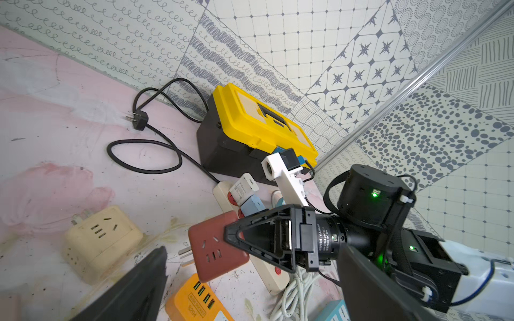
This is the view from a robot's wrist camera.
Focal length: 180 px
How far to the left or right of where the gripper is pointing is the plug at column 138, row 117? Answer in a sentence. I need to move sideways to line up with the plug at column 138, row 117, and the move is 25.4 cm left.
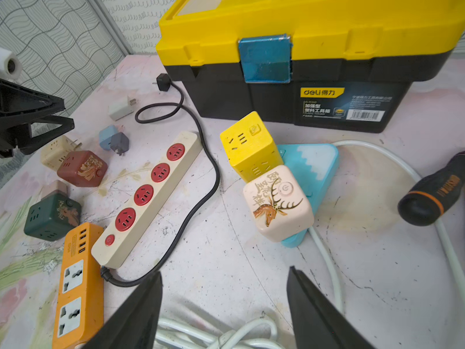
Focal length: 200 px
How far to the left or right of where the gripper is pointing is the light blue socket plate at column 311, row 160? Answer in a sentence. I need to move sideways to line up with the light blue socket plate at column 311, row 160, and the move is 11.6 cm right.
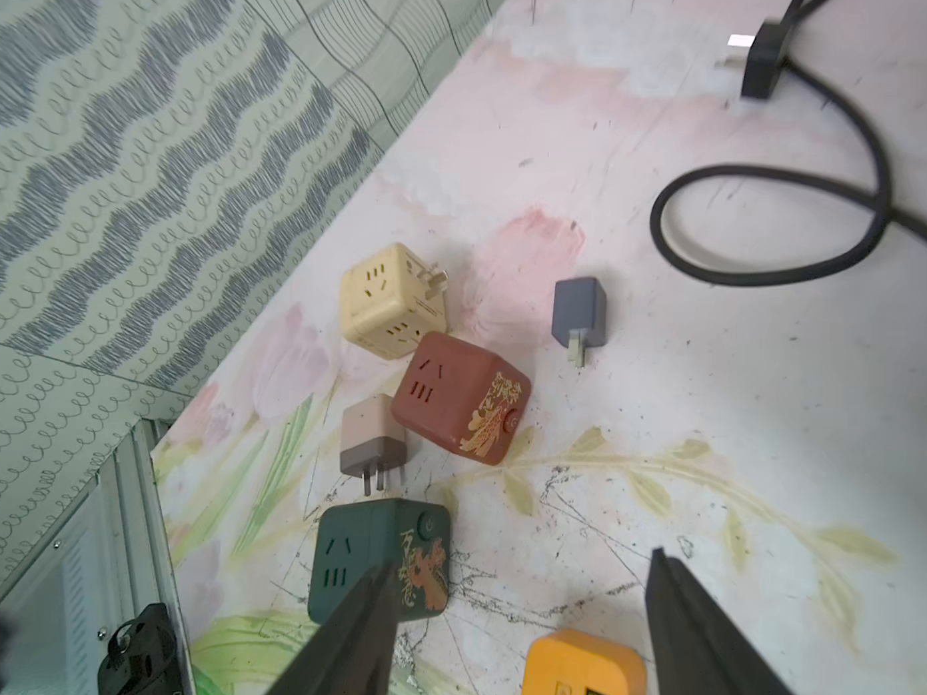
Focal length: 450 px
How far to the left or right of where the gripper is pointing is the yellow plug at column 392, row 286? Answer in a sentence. I need to move sideways to line up with the yellow plug at column 392, row 286, and the move is 8.8 cm left.
